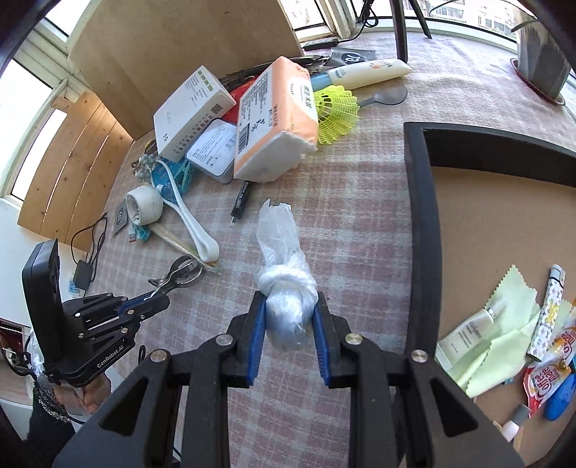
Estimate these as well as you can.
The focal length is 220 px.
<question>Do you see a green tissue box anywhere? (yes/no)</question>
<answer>No</answer>
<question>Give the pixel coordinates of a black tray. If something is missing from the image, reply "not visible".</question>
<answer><425, 230></answer>
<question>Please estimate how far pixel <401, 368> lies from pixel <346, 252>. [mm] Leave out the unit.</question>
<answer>112</answer>
